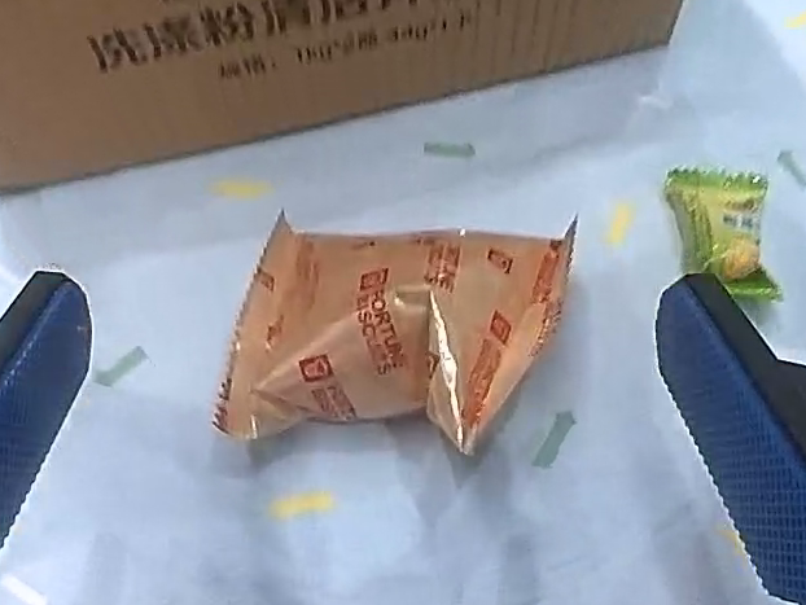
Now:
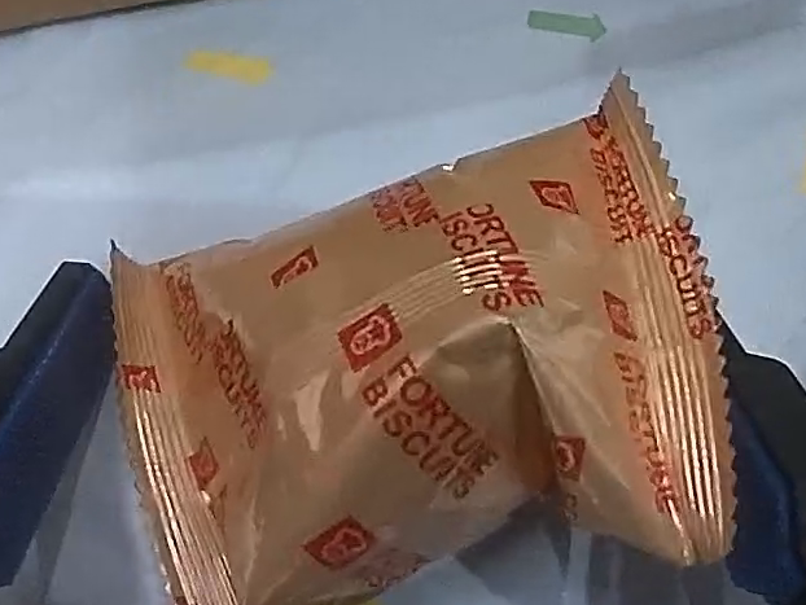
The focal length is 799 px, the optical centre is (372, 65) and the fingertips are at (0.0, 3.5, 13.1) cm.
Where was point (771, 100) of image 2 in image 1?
[588, 185]
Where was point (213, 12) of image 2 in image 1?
[228, 155]
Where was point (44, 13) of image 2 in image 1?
[124, 160]
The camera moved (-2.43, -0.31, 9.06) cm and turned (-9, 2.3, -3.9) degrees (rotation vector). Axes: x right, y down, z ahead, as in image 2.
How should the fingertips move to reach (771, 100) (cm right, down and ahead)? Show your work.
In image 1: (588, 185)
Lens distortion: too large to triangulate
Estimated depth: about 13.9 cm
Right of the camera: about 7.6 cm
Down from the camera: about 0.7 cm
From the fingertips = (right, down, depth) - fingertips = (7.6, 0.7, 13.9) - (0.0, 3.5, 13.1) = (7.6, -2.8, 0.8) cm
Between the fingers? no
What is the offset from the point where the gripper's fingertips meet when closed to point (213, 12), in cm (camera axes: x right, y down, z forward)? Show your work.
In image 1: (228, 155)
Lens distortion: too large to triangulate
Estimated depth: about 14.7 cm
Right of the camera = (x - centre x) * depth / focal length = (213 - 372) * 14.7 / 799 = -2.9 cm
Down from the camera = (y - centre y) * depth / focal length = (12 - 65) * 14.7 / 799 = -1.0 cm
From the fingertips = (right, down, depth) - fingertips = (-2.9, -1.0, 14.7) - (0.0, 3.5, 13.1) = (-2.9, -4.5, 1.6) cm
Between the fingers? no
